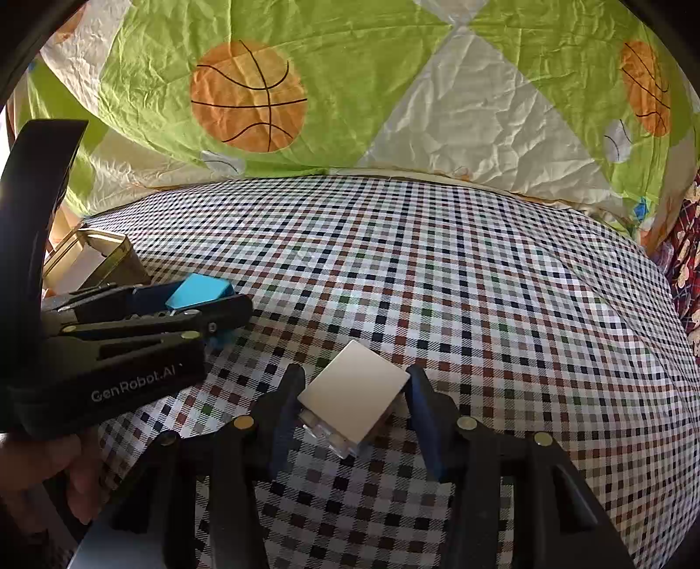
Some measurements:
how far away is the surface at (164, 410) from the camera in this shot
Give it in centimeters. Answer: 12.2 centimeters.
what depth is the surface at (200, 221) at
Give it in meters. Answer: 0.270 meters.
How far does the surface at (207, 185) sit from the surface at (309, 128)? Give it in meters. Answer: 0.202 meters.
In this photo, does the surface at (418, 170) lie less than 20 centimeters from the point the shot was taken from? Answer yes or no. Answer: No.
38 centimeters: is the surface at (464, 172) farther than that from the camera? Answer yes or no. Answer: No.
